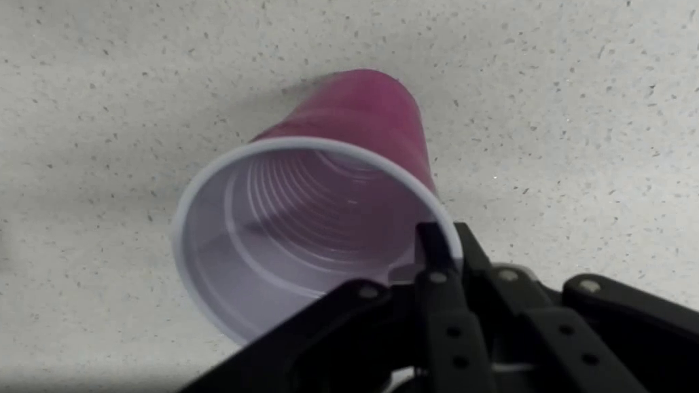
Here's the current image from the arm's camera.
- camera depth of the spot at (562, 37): 0.237 m.
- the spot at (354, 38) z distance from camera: 0.242 m.
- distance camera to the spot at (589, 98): 0.252 m.
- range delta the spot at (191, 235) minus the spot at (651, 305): 0.055 m.
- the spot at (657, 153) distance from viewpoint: 0.267 m.
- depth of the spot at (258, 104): 0.264 m.
